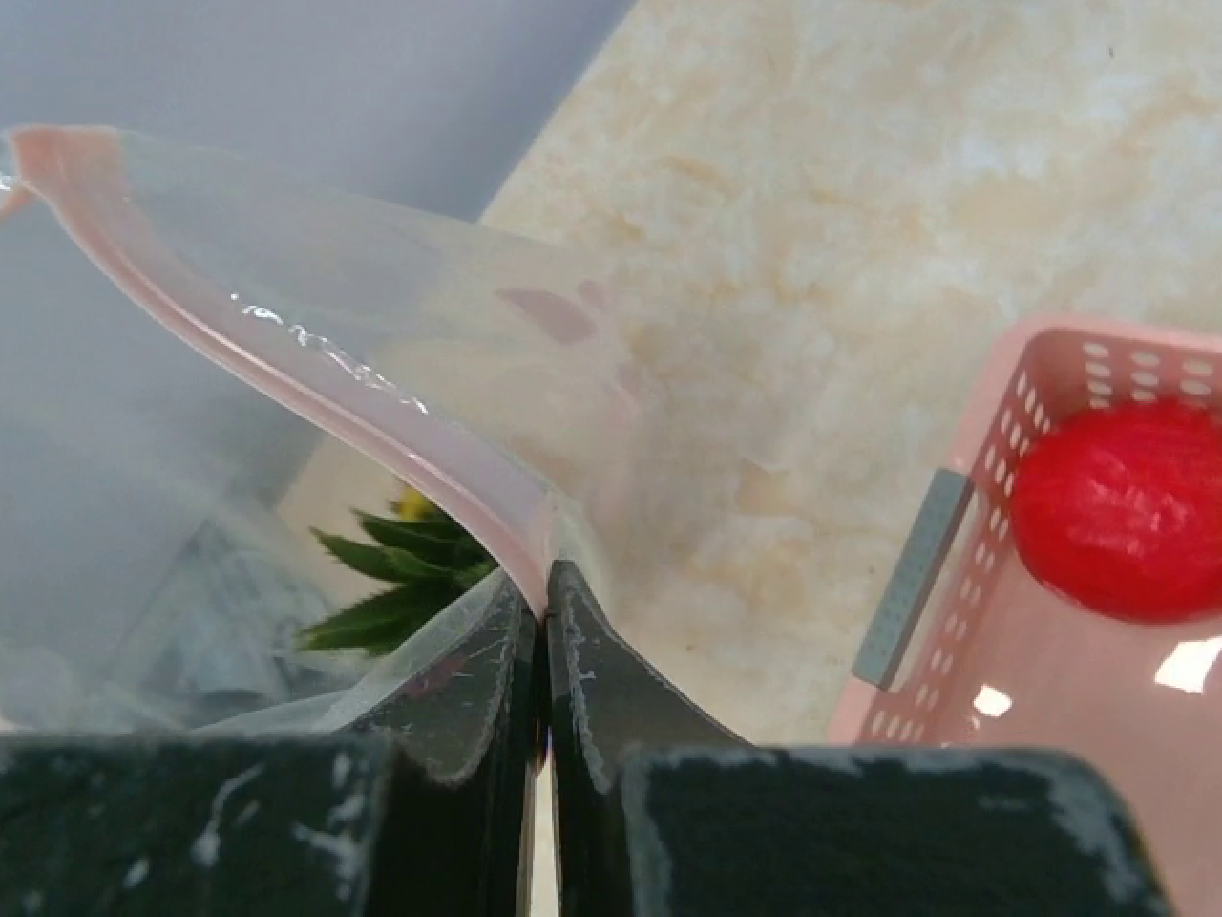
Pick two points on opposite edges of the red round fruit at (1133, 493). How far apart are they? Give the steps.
True size ~ 7.1 cm
Endpoints: (1125, 406), (1147, 620)
Size in the image = sqrt((1147 - 1125)**2 + (620 - 406)**2) = 215 px
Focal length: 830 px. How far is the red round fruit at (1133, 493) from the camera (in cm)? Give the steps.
Depth = focal length * true size / size in the image = 830 * 7.1 / 215 = 27.4 cm
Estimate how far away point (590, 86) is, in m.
0.594
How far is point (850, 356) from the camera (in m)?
0.414
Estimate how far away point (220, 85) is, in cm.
53.1
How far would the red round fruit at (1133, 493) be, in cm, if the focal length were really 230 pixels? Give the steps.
Depth = focal length * true size / size in the image = 230 * 7.1 / 215 = 7.6 cm
